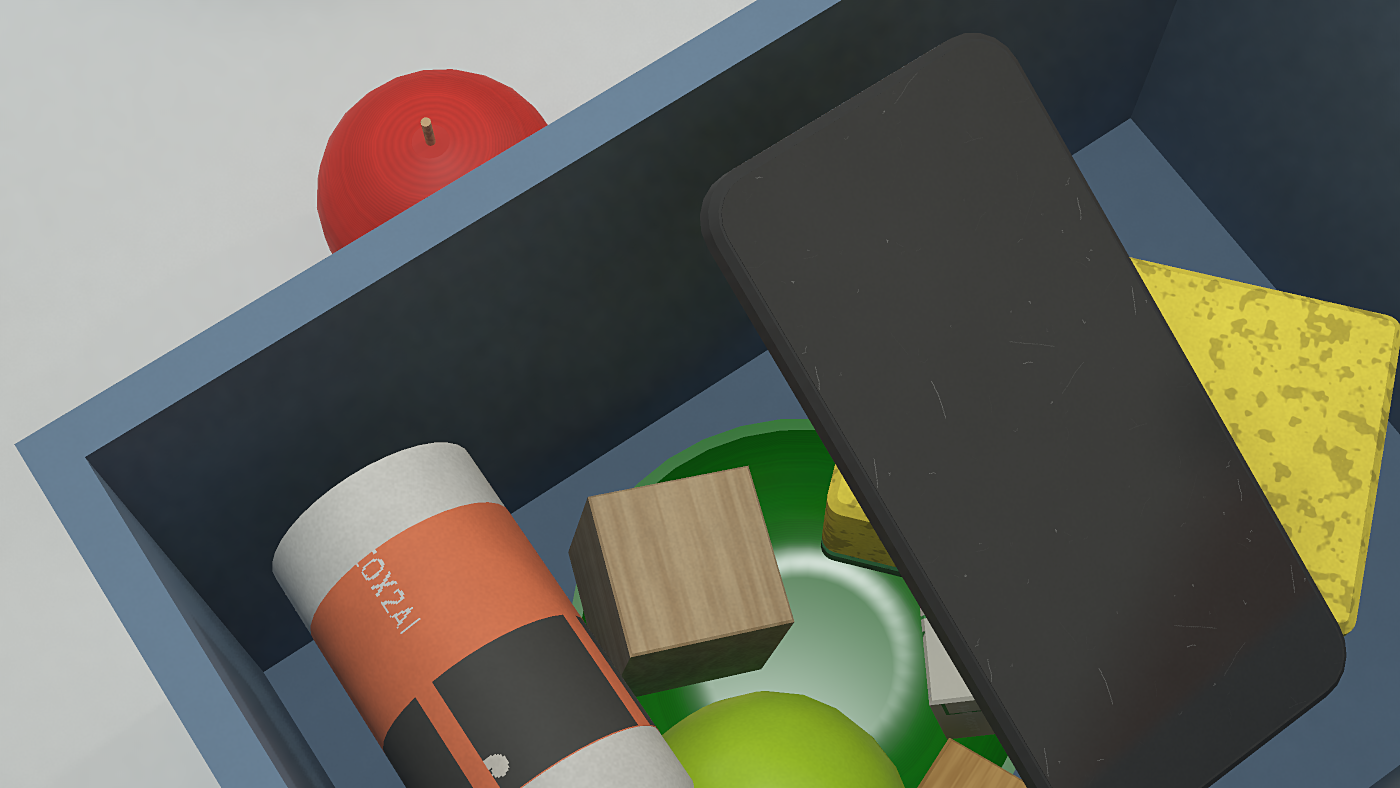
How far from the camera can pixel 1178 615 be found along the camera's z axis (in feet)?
1.33

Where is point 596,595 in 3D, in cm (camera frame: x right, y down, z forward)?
(-2.4, 4.7, 49.7)

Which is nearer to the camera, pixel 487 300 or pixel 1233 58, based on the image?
pixel 487 300

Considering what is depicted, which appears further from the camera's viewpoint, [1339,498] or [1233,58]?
[1233,58]

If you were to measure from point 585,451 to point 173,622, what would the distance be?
0.19 meters

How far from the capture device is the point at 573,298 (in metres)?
0.46

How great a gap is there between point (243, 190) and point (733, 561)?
0.20m

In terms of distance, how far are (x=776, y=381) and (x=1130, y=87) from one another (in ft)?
0.41

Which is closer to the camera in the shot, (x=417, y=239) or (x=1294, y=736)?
(x=417, y=239)

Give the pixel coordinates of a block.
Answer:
(680, 580)

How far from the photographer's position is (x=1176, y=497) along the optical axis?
406mm

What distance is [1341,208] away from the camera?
524 millimetres

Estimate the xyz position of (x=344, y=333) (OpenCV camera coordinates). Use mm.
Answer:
(-68, -12, 406)

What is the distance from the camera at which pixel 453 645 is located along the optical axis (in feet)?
1.25

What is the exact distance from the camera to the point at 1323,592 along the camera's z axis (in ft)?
1.39

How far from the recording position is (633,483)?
1.829ft

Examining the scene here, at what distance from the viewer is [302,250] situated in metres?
0.58

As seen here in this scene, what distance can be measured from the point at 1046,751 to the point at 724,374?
0.20m
